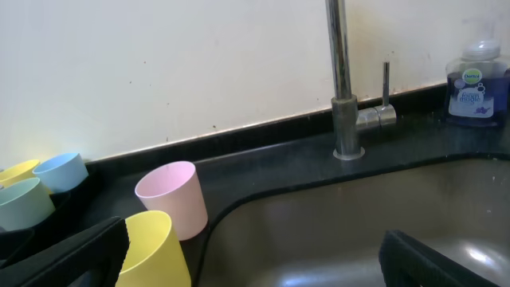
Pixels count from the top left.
Cutting a taut straight cable from the camera to each object, which object, the yellow cup seen at [154, 267] or the faucet, gets the longer cable?
Answer: The faucet.
If the gripper is at the image centre, which way, left or right, must it move in the image to get away from the faucet?
Answer: Left.
If this photo were mirrored left-to-right, would the faucet appear on the right or left of the pink cup seen at [169, 199]?
Answer: Left.
In a left-to-right mirrored copy of this picture, which half holds the yellow cup seen at [154, 267]: left or right?
Answer: Right.
Applying a synthetic depth-of-field filter focused right near the lens, which would lose less detail, the yellow cup seen at [154, 267] or the faucet?
Answer: The yellow cup.
